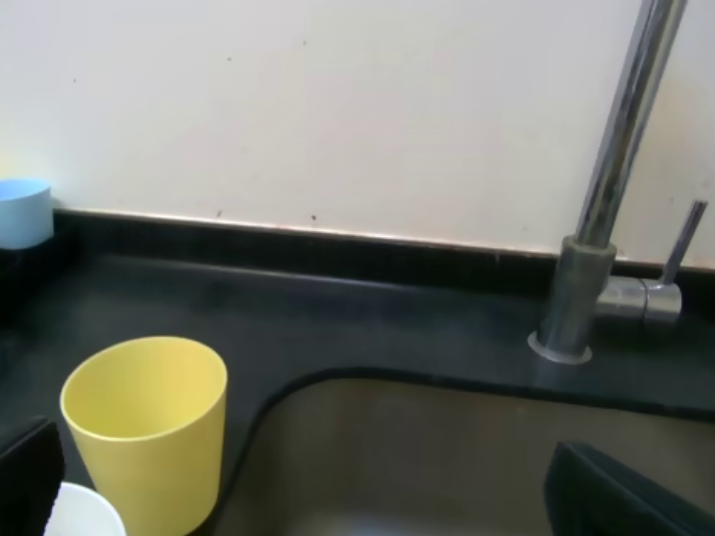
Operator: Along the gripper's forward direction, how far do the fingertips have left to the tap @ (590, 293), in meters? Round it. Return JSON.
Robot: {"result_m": 0.26}
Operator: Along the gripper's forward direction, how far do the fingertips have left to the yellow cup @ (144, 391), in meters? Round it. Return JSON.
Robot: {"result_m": 0.14}
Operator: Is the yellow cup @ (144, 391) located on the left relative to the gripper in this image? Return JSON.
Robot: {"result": true}
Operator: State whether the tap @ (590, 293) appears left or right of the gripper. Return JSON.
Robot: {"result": "right"}
